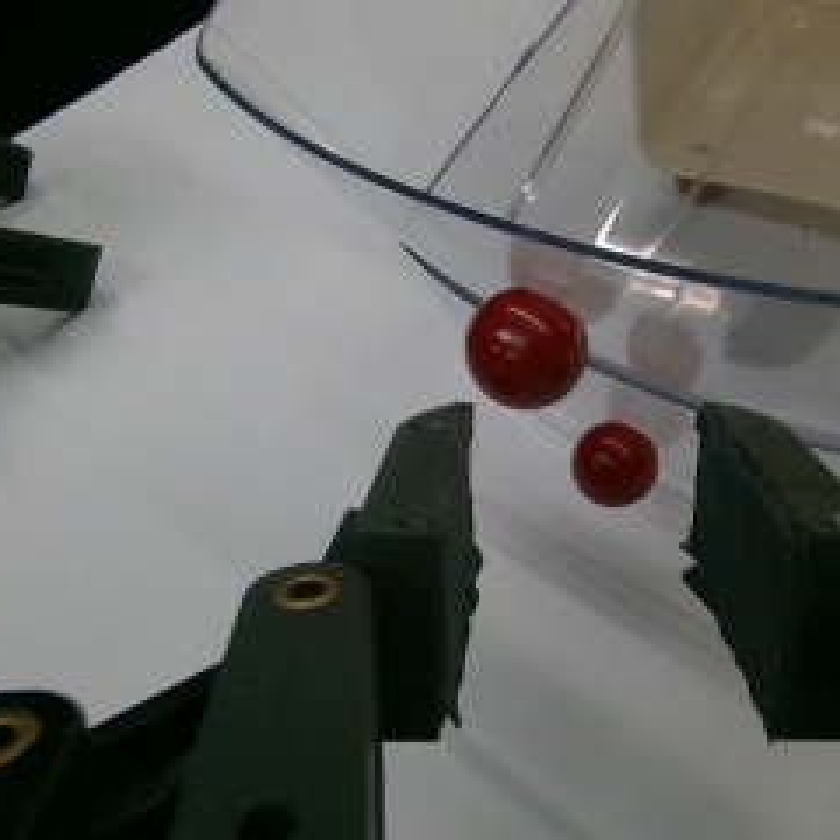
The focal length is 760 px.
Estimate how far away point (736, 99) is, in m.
0.239
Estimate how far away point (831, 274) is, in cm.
21.8
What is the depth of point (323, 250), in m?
0.265
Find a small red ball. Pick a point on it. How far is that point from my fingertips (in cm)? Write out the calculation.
Where the fingertips would meet: pixel (583, 463), depth ≈ 11.2 cm
Small red ball: pixel (617, 463), depth ≈ 15.0 cm
Ahead = object depth − fingertip depth = 15.0 − 11.2 = 3.8 cm
Right of the fingertips ≈ 1.0 cm
Down from the fingertips ≈ 0.2 cm
Straight-line distance = √(ahead² + right² + down²) = √(3.8² + 1.0² + 0.2²) = 3.9 cm
